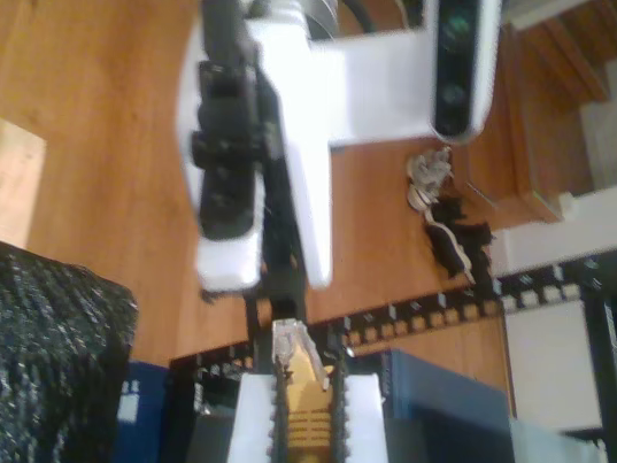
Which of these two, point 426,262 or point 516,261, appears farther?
point 516,261

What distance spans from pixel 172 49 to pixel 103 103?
1.367 feet

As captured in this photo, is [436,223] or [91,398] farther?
[436,223]

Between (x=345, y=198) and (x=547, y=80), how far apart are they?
7.561 ft

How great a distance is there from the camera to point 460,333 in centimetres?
338.3

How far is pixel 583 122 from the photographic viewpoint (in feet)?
16.271

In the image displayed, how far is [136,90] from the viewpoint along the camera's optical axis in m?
2.166

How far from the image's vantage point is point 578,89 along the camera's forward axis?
503.6 cm

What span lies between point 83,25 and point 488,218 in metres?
2.638

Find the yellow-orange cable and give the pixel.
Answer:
(307,410)

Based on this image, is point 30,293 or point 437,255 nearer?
point 30,293

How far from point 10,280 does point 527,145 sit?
370.3 cm

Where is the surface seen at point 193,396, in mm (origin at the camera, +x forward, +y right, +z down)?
(693, -114, 164)

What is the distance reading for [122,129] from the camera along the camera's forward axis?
6.807ft

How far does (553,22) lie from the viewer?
185.48 inches

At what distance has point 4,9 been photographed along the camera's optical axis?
185.8 cm

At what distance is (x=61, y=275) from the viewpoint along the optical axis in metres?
0.586

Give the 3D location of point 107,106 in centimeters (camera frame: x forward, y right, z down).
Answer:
(205.4, -58.3, -36.4)

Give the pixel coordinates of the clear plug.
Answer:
(291, 340)
